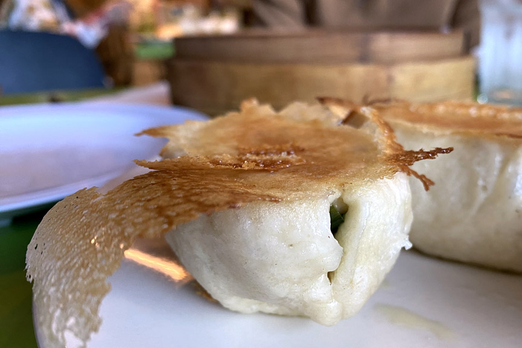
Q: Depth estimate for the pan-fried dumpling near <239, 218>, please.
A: approx. 158 mm
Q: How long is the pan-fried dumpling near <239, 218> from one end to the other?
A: approx. 124 mm
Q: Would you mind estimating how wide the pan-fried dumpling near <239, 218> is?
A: approx. 57 mm
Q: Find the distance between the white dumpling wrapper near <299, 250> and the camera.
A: approx. 158 mm
